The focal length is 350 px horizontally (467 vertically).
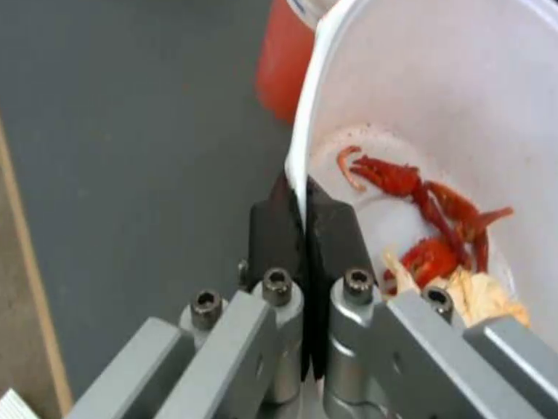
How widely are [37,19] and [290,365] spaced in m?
0.260

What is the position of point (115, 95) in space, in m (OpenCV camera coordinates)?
(-0.111, -0.058, 0.233)

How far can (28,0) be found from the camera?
0.789 feet

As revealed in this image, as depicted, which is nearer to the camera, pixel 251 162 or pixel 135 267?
pixel 135 267

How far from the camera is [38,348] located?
2.627 feet

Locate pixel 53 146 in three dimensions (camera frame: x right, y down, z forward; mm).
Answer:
(-135, -28, 203)

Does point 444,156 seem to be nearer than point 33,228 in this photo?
No

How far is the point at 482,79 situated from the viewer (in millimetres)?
202

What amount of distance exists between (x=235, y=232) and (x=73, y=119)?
0.115m

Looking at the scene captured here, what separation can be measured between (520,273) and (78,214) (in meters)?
0.266

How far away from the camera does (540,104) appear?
0.197 meters

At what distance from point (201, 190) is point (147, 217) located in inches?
1.44

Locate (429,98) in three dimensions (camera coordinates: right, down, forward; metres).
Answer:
(0.090, -0.050, 0.213)

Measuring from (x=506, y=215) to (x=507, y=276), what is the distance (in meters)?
0.029

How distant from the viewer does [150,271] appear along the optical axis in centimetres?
19.4

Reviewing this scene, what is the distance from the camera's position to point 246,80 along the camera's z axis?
0.282m

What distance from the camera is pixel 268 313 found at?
8.0 centimetres

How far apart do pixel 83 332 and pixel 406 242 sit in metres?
0.186

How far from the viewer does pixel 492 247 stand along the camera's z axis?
0.233 metres

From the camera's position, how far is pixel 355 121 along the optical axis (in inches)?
8.43

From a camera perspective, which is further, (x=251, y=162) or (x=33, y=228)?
(x=251, y=162)
